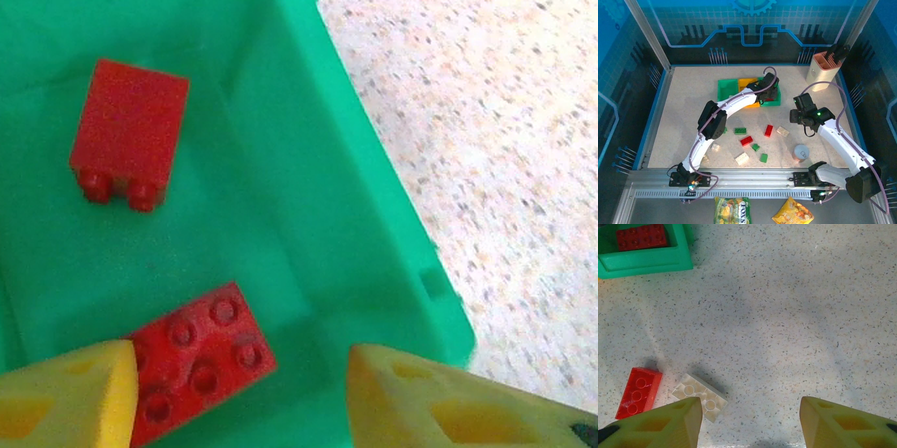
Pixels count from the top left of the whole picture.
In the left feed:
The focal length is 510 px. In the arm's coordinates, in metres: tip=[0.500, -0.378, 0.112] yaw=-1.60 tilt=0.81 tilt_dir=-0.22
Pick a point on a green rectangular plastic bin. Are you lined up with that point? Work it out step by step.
Green rectangular plastic bin: pixel (365, 172)
Going straight down, the gripper lands at: (197, 361)
Offset right in the image ≈ 0.035 m
Offset up in the image ≈ 0.047 m
Image right, in the arm's axes = (cos(yaw), sin(yaw)) = (cos(-1.60), sin(-1.60)) = (-0.029, -1.000)
Image up, in the arm's axes = (-sin(yaw), cos(yaw)) = (1.000, -0.029)
Move = offset right × image right + offset up × image up = 0.035 × (-0.029, -1.000) + 0.047 × (1.000, -0.029) = (0.046, -0.036) m
New position = tip + move = (0.500, -0.378) + (0.046, -0.036) = (0.546, -0.414) m
Distance to move = √(0.046² + (-0.036)²) = 0.058 m
Lined up (within 0.02 m)? 0.058 ≥ 0.02, so no
